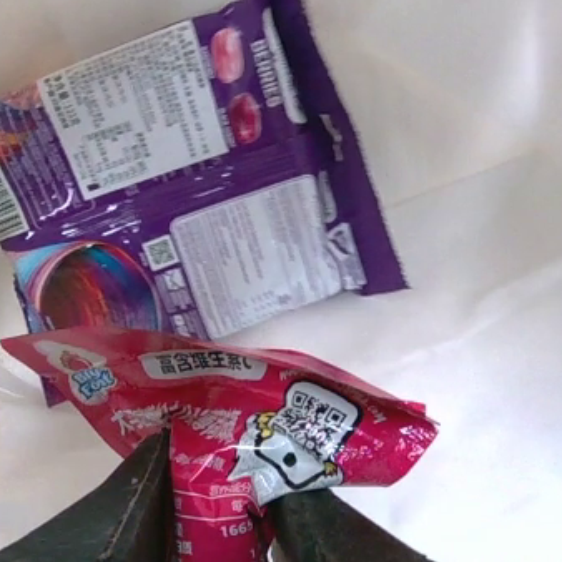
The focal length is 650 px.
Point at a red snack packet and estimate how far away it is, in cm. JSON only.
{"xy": [268, 423], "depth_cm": 11.1}
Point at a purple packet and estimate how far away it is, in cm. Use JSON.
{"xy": [177, 182], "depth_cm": 26.2}
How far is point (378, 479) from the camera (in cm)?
11.0
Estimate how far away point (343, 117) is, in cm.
25.2
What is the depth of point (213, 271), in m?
0.28
